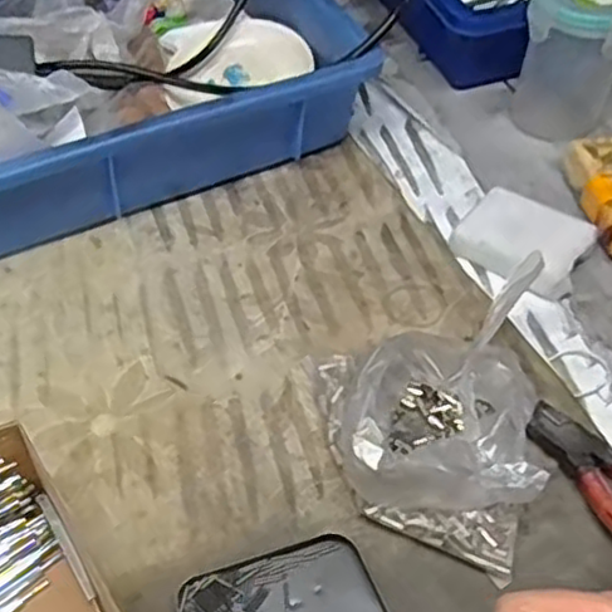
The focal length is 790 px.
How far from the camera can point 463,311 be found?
0.547 metres

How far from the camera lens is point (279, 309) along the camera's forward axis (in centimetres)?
54.0

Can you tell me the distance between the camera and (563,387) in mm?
506

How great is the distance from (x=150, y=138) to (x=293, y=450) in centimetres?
23.3

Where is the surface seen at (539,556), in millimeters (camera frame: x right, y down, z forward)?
(125, 135, 429)

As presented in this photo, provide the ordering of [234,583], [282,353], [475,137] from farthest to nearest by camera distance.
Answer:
[475,137] → [282,353] → [234,583]

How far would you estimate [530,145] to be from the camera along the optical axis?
2.195ft

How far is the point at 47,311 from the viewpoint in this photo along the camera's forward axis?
0.526m

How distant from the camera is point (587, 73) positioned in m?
0.685

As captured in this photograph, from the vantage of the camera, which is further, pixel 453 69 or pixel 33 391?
pixel 453 69

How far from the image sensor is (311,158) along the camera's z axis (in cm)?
65.1

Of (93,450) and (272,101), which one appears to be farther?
(272,101)

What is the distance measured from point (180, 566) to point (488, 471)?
168 mm

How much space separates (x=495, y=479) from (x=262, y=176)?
0.323m

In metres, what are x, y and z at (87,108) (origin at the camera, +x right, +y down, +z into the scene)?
(-0.167, -0.148, 0.613)

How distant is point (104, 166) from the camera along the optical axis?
1.775 ft

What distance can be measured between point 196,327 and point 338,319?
9.4 centimetres

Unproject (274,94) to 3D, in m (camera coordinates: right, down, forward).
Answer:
(-0.024, -0.144, 0.580)

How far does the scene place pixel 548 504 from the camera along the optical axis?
446 millimetres

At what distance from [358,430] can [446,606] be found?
101 millimetres

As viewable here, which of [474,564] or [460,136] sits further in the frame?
[460,136]

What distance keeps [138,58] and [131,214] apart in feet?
0.495

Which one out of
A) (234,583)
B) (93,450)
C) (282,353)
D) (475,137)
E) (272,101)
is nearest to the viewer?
(234,583)
